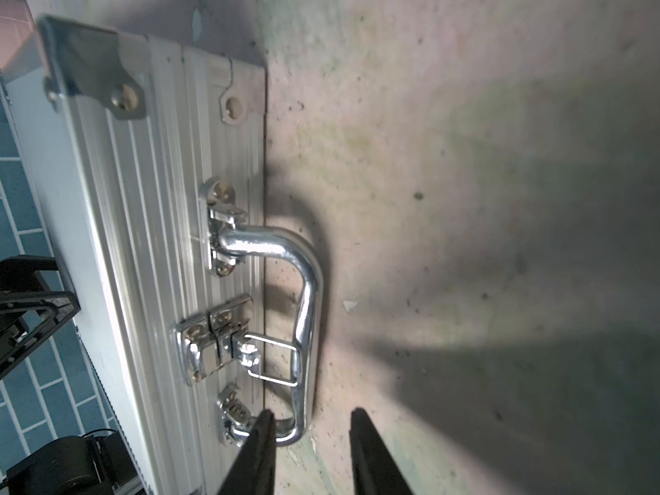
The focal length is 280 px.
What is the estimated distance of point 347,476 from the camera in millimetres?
128

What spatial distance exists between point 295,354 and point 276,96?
91mm

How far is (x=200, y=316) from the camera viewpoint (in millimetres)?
102

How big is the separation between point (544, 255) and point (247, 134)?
0.095 meters

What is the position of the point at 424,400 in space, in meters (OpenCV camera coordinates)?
(0.030, 0.046, 0.094)

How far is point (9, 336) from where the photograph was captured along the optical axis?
0.169 metres

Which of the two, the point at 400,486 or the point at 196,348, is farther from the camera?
the point at 196,348

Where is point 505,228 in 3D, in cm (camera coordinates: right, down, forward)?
(4.0, -0.4, 7.0)

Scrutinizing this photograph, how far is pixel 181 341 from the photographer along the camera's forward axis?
0.317 ft

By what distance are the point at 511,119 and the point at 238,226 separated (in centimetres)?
7.8

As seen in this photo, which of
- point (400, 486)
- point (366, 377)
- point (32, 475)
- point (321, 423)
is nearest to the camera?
point (400, 486)

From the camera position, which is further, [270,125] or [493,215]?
[270,125]

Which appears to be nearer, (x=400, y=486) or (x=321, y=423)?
(x=400, y=486)

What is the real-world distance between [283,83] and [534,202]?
3.32 inches

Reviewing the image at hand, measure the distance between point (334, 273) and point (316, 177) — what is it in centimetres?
3.3

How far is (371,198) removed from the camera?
9.0 cm

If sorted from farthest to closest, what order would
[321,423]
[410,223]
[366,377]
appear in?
[321,423] > [366,377] > [410,223]

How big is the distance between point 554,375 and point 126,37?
0.431 feet

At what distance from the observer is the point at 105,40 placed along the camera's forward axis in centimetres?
6.7

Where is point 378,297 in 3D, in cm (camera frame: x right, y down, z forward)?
(1.6, 1.6, 9.6)

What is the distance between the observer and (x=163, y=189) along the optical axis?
0.084 m

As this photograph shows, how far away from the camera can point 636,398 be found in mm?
63

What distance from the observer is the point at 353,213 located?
3.76 inches
